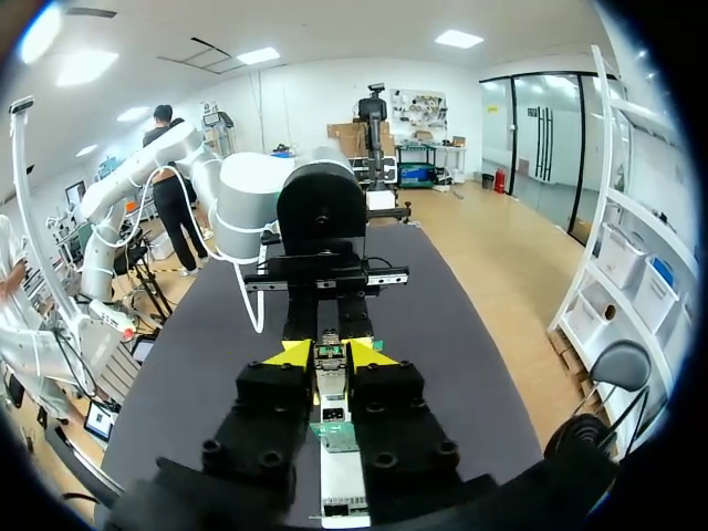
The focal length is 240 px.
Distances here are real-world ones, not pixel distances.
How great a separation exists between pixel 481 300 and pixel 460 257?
0.58 meters

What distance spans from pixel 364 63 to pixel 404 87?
32.11 inches

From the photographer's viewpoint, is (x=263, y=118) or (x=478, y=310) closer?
(x=478, y=310)

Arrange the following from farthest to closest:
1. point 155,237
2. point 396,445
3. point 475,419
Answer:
point 155,237 → point 475,419 → point 396,445

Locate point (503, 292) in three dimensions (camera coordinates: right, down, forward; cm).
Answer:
(123.9, 25.9, 143.4)

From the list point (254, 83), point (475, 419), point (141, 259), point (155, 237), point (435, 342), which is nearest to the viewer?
point (475, 419)

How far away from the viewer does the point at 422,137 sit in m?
3.65

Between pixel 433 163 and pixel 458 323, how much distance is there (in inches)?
163.91

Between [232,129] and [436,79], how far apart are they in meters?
3.79

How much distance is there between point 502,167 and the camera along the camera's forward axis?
11.164ft

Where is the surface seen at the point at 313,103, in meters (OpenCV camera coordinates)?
(-0.432, -2.585, 3.264)

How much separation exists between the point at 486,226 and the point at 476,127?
8.656 feet

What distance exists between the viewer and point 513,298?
1.37 metres

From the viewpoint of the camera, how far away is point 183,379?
30.7cm

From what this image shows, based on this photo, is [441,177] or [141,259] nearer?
[141,259]

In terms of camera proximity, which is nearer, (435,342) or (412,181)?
(435,342)

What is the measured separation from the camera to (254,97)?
10.234 ft

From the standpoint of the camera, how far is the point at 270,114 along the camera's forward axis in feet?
10.87

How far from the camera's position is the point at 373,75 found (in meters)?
3.04

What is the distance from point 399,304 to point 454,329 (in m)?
0.12

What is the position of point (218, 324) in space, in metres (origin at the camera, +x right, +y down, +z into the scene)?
(-0.255, 0.140, 0.432)

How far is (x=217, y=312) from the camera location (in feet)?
1.53

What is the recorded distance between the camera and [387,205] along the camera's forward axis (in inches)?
101.64
